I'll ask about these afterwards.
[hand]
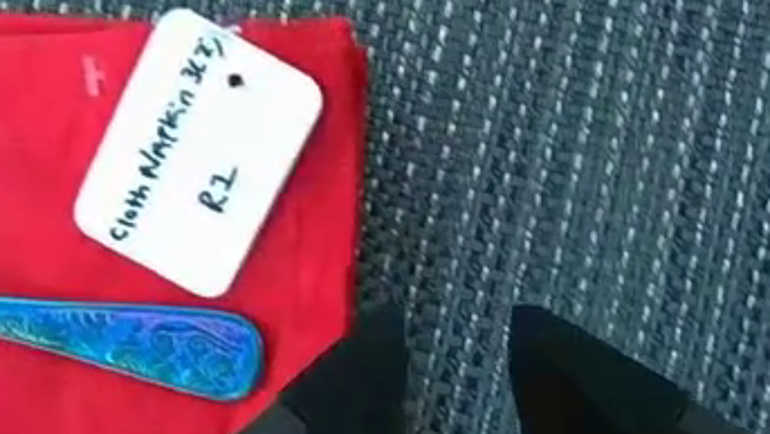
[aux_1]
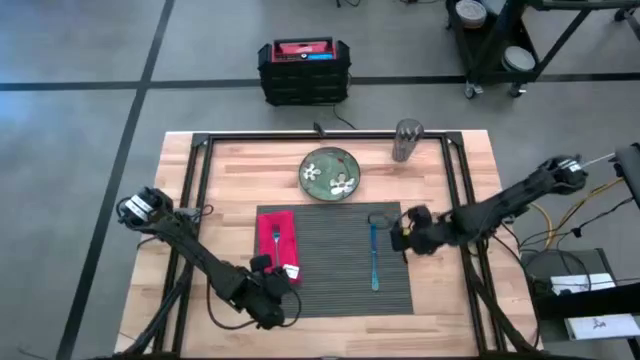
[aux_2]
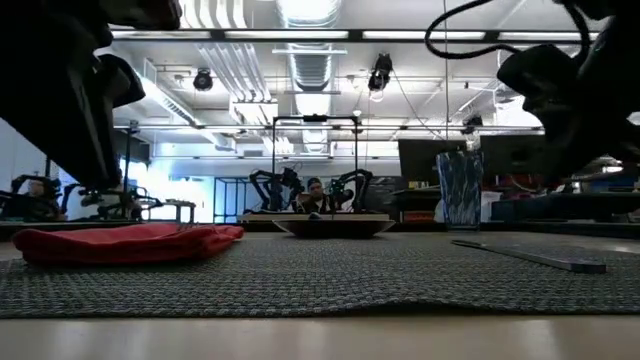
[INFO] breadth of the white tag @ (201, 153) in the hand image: 3.6 centimeters
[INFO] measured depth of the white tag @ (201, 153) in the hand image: 14.5 centimeters
